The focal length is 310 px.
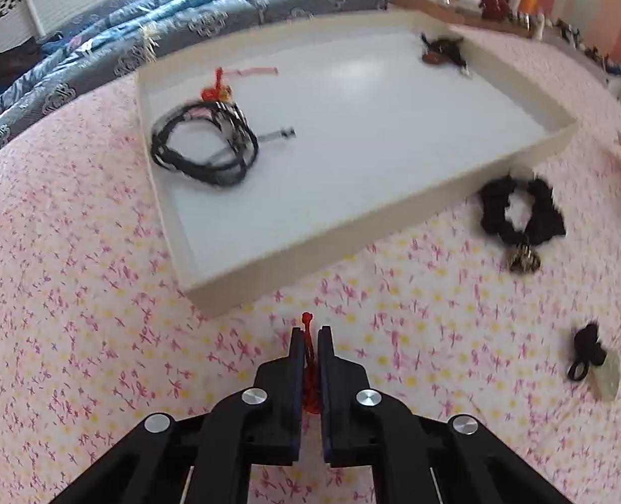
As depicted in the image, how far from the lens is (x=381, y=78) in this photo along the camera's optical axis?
0.796 ft

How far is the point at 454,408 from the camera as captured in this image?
4.60 inches

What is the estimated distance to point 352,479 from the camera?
104mm

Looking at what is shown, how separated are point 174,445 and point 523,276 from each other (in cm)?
18.2

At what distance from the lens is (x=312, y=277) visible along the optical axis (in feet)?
0.495

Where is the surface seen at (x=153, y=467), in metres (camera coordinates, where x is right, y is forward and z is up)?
(-0.035, 0.050, -0.047)

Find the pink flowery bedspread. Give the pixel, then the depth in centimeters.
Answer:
[59,292], 14.7 centimeters

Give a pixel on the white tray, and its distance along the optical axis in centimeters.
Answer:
(311, 252), 13.3 centimeters

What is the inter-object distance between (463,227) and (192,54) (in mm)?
270

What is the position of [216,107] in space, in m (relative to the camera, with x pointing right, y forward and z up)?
(-0.062, 0.185, 0.096)

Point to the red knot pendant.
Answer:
[309, 373]

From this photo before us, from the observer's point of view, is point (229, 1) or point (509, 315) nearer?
point (509, 315)

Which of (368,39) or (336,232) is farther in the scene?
(368,39)

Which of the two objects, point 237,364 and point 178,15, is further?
point 178,15

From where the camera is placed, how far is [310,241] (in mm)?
125

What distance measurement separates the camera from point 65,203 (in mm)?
184

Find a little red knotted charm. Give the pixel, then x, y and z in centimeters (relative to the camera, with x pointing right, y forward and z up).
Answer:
(220, 89), at (-7.3, 22.0, 13.2)

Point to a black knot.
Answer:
[595, 360]

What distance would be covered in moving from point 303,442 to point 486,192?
167 mm

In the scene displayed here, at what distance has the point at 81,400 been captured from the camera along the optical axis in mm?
116

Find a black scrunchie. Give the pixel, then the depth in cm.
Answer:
(522,215), 17.0 cm

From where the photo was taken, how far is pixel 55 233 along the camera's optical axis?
0.170 meters

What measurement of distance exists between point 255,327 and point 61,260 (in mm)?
145
